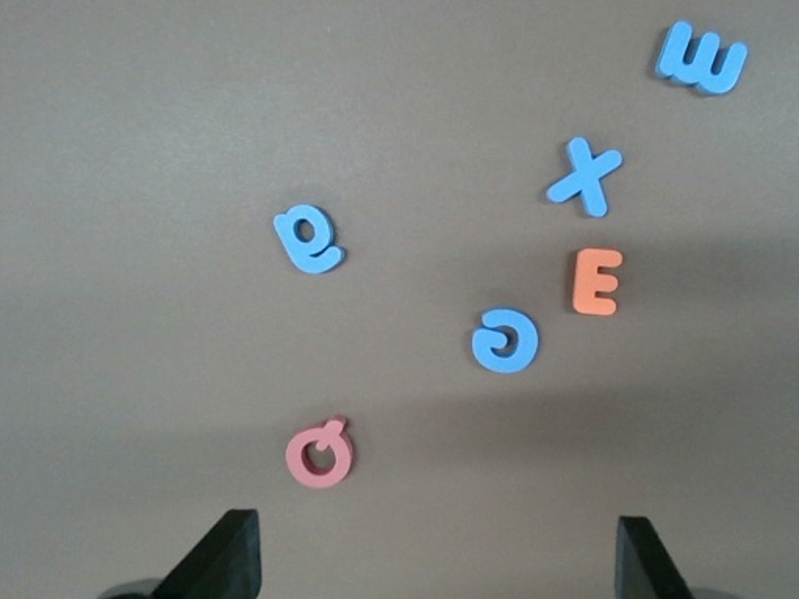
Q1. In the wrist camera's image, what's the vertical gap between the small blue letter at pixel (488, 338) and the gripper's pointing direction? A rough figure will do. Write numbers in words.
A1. Up: four centimetres

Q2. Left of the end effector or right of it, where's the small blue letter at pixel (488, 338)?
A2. Right

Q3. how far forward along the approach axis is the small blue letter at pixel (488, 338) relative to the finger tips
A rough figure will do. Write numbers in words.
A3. Fourteen centimetres

